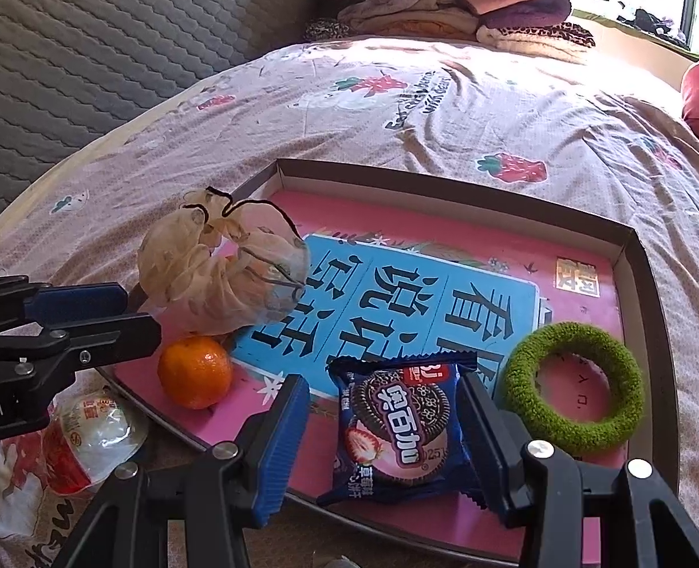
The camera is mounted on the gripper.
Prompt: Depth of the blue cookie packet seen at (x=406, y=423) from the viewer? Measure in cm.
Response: The depth is 12.8 centimeters.

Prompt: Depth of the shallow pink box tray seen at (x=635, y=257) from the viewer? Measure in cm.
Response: The depth is 18.3 centimeters.

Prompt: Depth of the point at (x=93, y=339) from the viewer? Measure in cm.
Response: The depth is 10.6 centimeters.

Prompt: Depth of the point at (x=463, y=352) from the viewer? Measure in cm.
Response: The depth is 15.1 centimeters.

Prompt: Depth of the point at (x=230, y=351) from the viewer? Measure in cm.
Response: The depth is 19.3 centimeters.

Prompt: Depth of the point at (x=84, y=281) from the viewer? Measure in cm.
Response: The depth is 25.6 centimeters.

